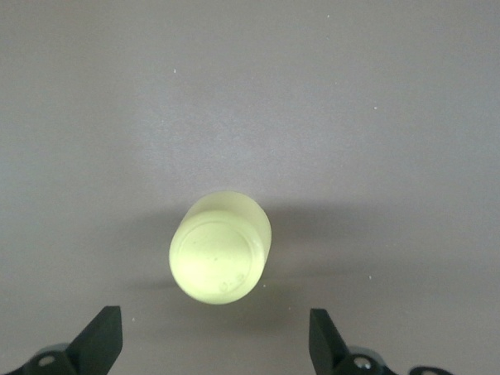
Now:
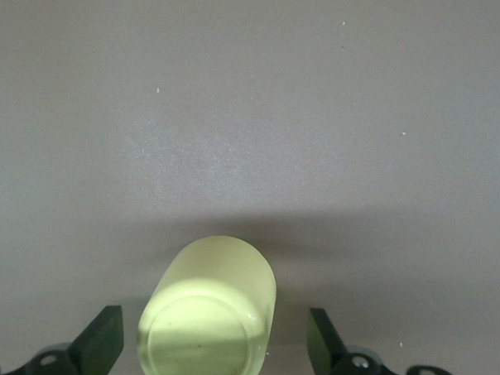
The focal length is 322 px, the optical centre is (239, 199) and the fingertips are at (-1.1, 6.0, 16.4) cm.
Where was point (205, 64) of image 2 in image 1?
[214, 48]
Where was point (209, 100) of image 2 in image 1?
[217, 79]
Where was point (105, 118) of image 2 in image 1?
[131, 94]
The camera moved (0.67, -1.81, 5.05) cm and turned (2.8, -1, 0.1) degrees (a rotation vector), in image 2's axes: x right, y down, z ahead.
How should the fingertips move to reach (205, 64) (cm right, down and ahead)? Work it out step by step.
Same point in image 1: (214, 48)
Lens distortion: small
Without the rotation = (214, 48) rotated by (-2.8, 1, -0.1) degrees = (220, 67)
Shift in x = 220 - 205 = 15 px
Pixels from centre = 220 - 239 = -19 px
Depth = (focal length * move right - pixels from centre * move ahead) / shift = (322 * 0.67 - (-19) * 5.05) / 15 = (215.74 - (-95.95)) / 15 = 311.69 / 15 = 20.8 cm
Right of the camera ~ -2.2 cm
Down from the camera ~ -8.9 cm
Offset = (right, down, depth) - fingertips = (-2.2, -8.9, 20.8) - (-1.1, 6.0, 16.4) = (-1.1, -14.9, 4.4) cm
Would the fingertips close on that exact spot? no
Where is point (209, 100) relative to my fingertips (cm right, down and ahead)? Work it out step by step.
Same point in image 1: (217, 79)
Lens distortion: small
Without the rotation = (217, 79) rotated by (-2.8, 1, -0.1) degrees = (223, 97)
Shift in x = 223 - 209 = 14 px
Pixels from centre = 223 - 239 = -16 px
Depth = (focal length * move right - pixels from centre * move ahead) / shift = (322 * 0.67 - (-16) * 5.05) / 14 = (215.74 - (-80.8)) / 14 = 296.54 / 14 = 21.2 cm
Right of the camera = (x - centre x) * depth / focal length = (209 - 239) * 21.2 / 322 = -2.0 cm
Down from the camera = (y - centre y) * depth / focal length = (100 - 199) * 21.2 / 322 = -6.5 cm
Offset = (right, down, depth) - fingertips = (-2.0, -6.5, 21.2) - (-1.1, 6.0, 16.4) = (-0.9, -12.5, 4.8) cm
Would the fingertips close on that exact spot? no
